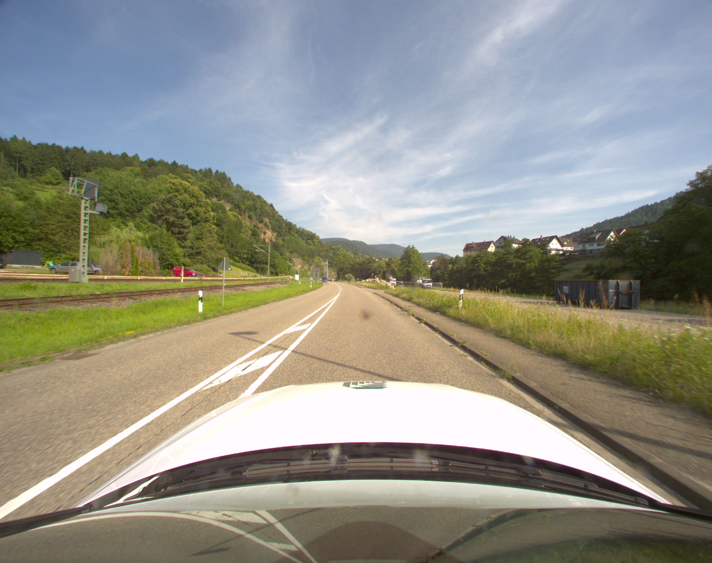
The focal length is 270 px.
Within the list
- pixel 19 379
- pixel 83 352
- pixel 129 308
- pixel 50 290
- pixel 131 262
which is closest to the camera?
pixel 19 379

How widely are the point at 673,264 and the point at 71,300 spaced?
284 ft

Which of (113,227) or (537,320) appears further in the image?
(113,227)

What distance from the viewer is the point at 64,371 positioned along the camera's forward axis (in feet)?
15.4

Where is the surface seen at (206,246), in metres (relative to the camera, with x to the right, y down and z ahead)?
(-43.15, -9.33, 74.63)

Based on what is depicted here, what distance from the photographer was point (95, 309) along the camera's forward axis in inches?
384

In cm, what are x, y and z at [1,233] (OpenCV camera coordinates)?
(-4493, -572, 3331)

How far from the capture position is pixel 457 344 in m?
6.28

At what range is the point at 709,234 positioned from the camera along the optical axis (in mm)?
53423

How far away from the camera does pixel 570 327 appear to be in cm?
549

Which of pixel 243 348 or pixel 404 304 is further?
pixel 404 304

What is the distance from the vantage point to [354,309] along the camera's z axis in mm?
14580

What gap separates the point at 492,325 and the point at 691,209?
79.3 meters

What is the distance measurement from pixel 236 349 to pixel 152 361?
1556 millimetres

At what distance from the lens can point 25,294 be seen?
11.7 metres

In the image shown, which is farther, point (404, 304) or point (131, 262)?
point (131, 262)

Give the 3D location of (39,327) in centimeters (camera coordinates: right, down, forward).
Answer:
(-874, 128, 724)

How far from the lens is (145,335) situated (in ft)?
25.0

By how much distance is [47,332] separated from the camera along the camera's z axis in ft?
22.7

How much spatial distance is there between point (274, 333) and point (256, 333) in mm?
518

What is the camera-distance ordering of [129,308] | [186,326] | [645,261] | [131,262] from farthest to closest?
1. [645,261]
2. [131,262]
3. [129,308]
4. [186,326]

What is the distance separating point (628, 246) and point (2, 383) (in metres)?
98.9

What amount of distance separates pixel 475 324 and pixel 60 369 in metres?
9.82
